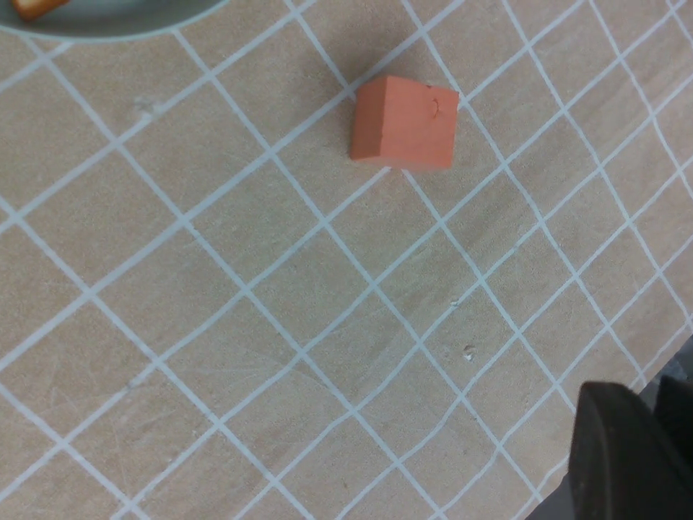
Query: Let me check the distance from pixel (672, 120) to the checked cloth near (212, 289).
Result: roughly 287 mm
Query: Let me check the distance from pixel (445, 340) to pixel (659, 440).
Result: roughly 247 mm
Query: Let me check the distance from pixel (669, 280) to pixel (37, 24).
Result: roughly 357 mm
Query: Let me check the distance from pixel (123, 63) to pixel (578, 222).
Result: roughly 247 mm
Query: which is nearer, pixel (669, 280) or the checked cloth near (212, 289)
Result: the checked cloth near (212, 289)
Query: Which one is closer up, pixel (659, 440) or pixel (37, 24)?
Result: pixel (659, 440)
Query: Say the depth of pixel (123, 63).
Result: roughly 274 mm
